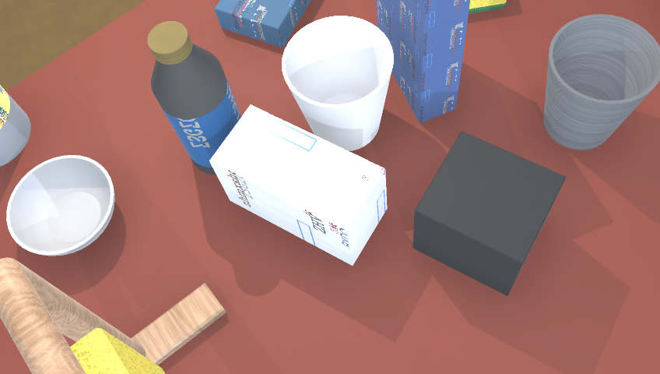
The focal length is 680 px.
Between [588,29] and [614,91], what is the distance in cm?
6.9

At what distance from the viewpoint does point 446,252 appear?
1.789 feet

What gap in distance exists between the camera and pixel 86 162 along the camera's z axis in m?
0.613

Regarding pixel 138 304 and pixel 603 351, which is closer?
pixel 603 351

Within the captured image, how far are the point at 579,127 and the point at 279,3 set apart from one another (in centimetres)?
30.8

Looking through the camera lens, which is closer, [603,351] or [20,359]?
[603,351]

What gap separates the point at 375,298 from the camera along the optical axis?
56.3cm

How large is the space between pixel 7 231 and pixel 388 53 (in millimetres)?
381

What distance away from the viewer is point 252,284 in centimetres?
57.8

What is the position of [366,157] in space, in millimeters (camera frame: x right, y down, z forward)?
(33, -27, 622)

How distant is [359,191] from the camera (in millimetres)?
522

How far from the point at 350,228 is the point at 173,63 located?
180 mm

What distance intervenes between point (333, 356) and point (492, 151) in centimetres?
20.5

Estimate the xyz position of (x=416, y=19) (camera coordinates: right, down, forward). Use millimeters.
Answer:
(66, -129, 521)

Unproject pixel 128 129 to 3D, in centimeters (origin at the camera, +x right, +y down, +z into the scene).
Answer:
(-19.6, -5.6, 66.0)

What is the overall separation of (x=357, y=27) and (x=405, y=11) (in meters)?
0.054

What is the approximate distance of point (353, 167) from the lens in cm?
53.1

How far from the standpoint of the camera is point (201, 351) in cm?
55.6

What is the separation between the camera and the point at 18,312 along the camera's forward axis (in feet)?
1.139

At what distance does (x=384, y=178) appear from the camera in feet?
1.775

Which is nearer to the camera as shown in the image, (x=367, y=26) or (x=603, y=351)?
(x=603, y=351)
